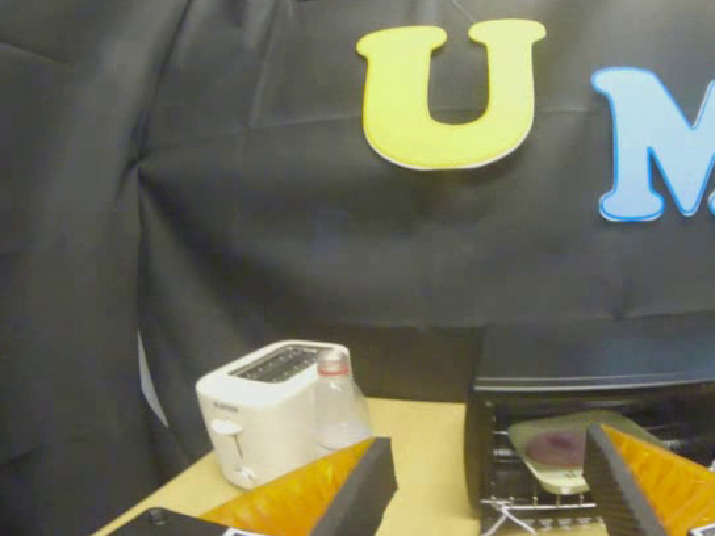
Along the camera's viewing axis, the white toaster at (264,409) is 44.5 cm out.
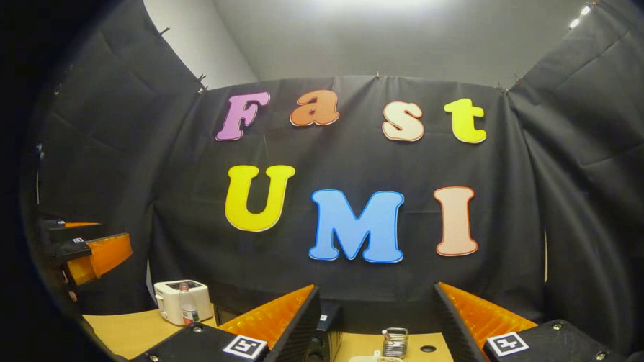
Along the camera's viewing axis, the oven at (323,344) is 42.3 cm out.
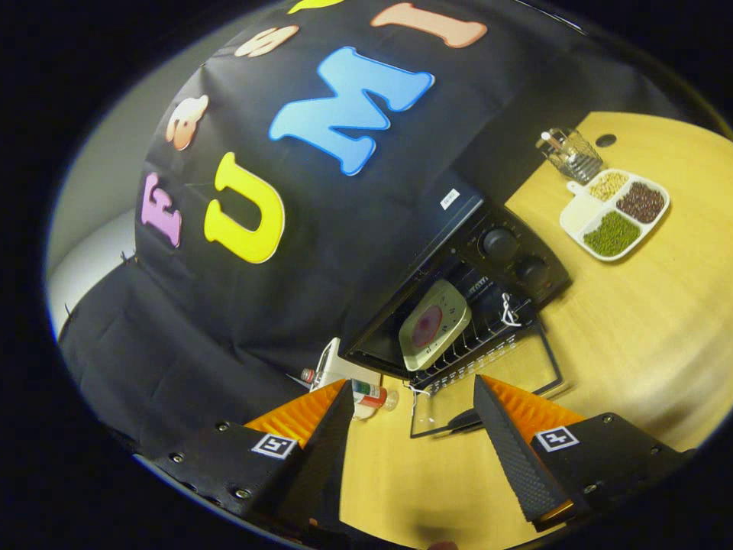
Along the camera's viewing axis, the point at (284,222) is 58.4 cm out.
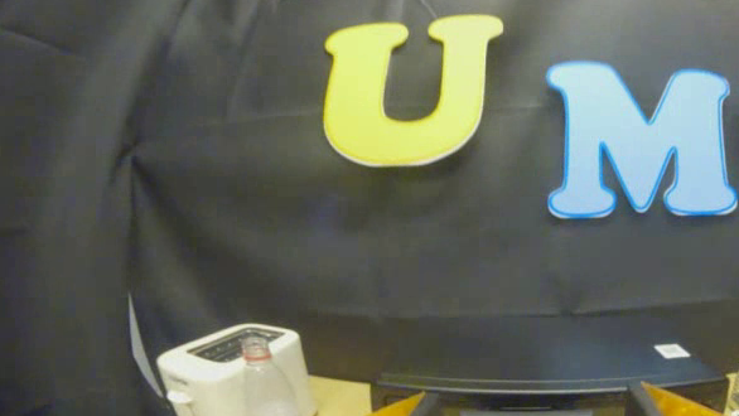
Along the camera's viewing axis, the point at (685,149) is 57.5 cm out.
